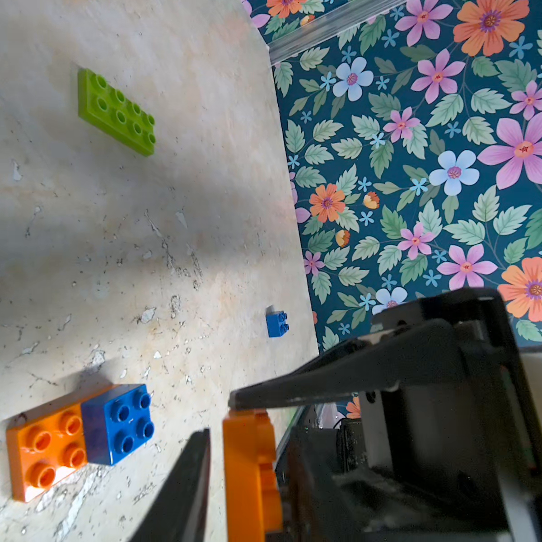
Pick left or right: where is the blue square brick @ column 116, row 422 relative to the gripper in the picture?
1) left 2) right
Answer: 1
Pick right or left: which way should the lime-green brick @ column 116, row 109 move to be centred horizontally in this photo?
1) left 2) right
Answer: 2
